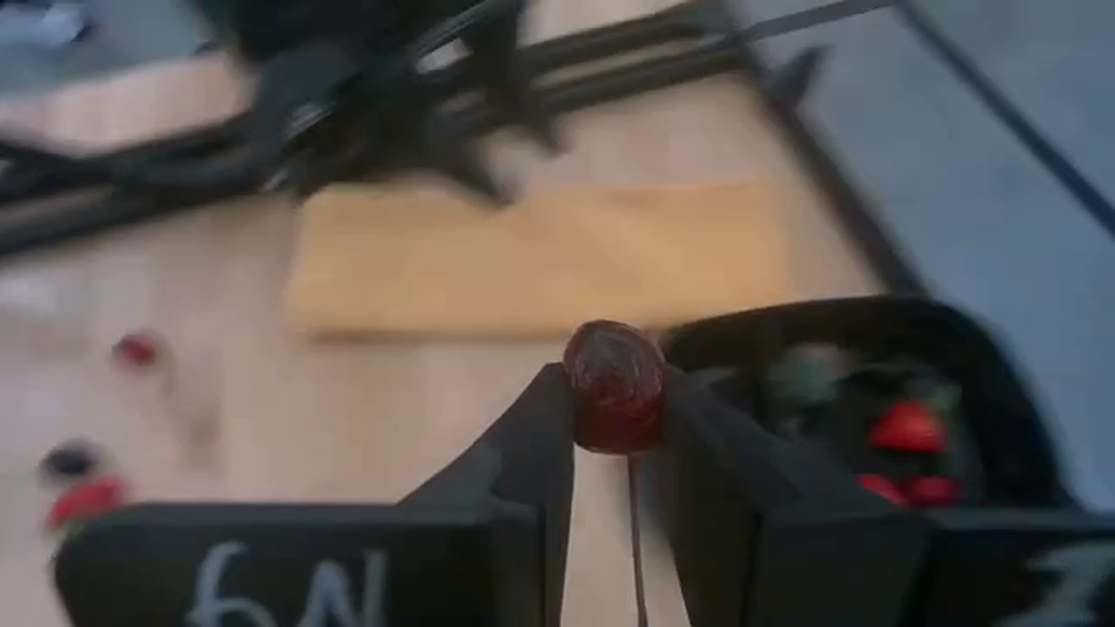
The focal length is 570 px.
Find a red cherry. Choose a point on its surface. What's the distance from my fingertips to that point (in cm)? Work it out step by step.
Where the fingertips would meet: pixel (610, 406), depth ≈ 10.9 cm
Red cherry: pixel (614, 363), depth ≈ 10.0 cm
Ahead = object depth − fingertip depth = 10.0 − 10.9 = -0.9 cm
Right of the fingertips ≈ 0.0 cm
Down from the fingertips ≈ -0.9 cm
Straight-line distance = √(ahead² + right² + down²) = √((-0.9)² + 0.0² + (-0.9)²) = 1.3 cm
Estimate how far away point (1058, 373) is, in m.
1.212
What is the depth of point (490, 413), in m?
0.370
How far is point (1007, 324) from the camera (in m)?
1.258
